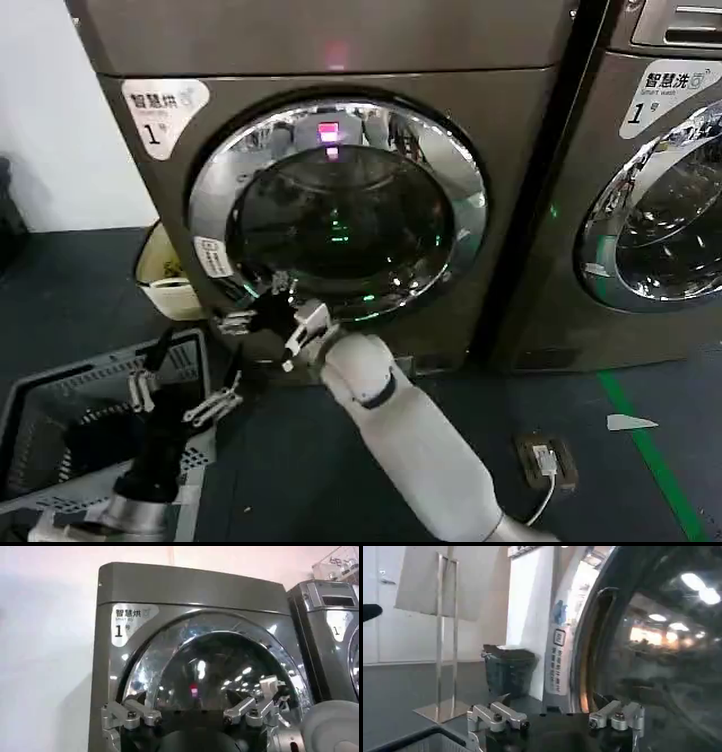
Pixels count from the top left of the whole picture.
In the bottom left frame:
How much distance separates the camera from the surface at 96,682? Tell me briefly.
About 45.0 cm from the camera.

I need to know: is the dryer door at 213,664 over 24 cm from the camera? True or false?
True

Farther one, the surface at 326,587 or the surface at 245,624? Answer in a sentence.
The farther one is the surface at 326,587.

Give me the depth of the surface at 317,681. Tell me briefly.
Depth: 65.6 cm.

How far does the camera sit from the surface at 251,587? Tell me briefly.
Estimated at 62.6 cm.

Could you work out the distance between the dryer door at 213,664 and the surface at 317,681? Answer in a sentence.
The distance is about 40.3 cm.

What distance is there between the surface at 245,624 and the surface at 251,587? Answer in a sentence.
I'd say 14.9 cm.

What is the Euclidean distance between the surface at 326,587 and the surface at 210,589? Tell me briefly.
Around 49.2 cm, point to point.

